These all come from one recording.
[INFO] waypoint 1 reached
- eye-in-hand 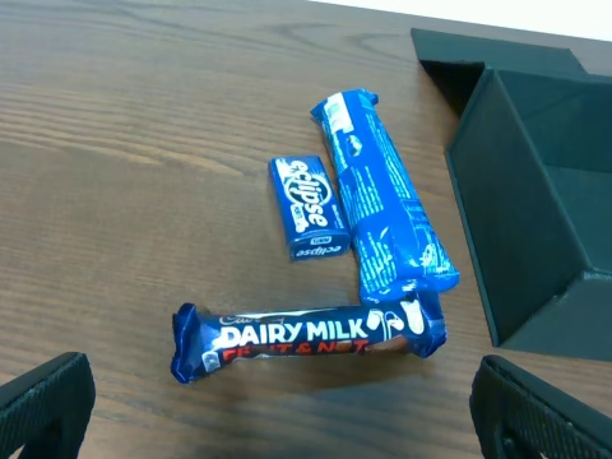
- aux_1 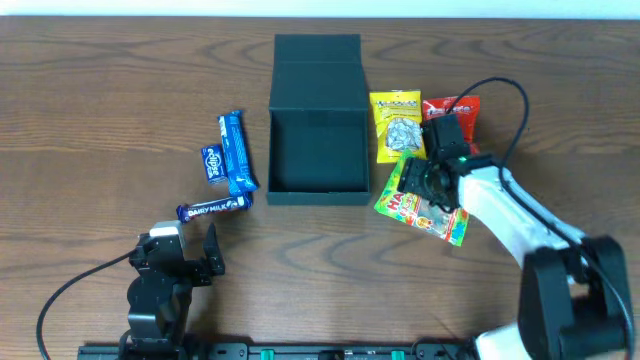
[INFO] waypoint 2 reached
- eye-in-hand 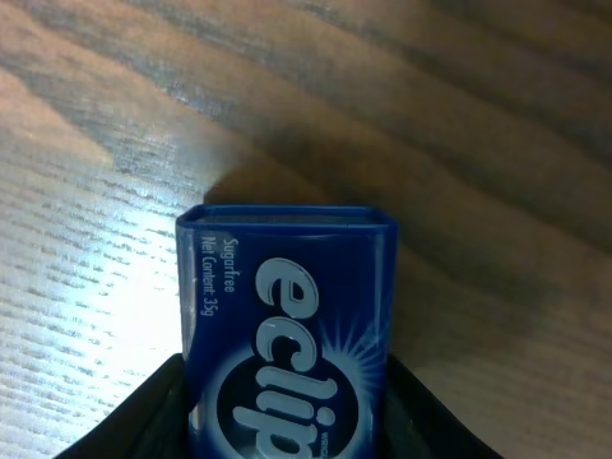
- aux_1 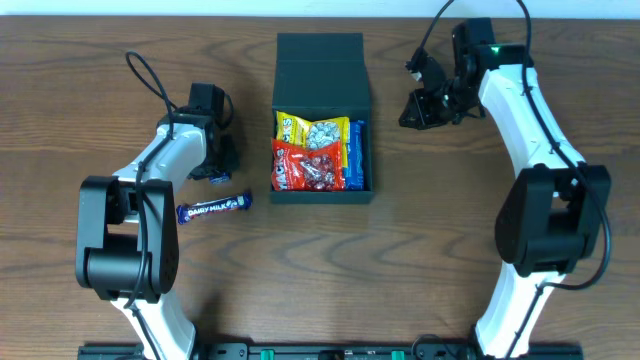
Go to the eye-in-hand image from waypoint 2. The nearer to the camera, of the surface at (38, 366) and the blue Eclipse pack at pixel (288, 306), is the blue Eclipse pack at pixel (288, 306).
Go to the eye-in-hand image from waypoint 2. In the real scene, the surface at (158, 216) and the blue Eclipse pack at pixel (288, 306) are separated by 40 mm, point to point.
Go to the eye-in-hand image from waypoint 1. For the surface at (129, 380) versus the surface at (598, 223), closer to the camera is the surface at (129, 380).
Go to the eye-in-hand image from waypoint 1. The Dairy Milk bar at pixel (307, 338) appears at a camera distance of 210 mm.
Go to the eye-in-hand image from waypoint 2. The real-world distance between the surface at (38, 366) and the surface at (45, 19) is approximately 82 mm.
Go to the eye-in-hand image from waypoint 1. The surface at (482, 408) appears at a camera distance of 94 mm.
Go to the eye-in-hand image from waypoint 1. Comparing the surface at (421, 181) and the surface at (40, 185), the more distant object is the surface at (421, 181).
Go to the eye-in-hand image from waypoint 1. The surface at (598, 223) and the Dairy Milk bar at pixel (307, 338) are 257 mm apart.
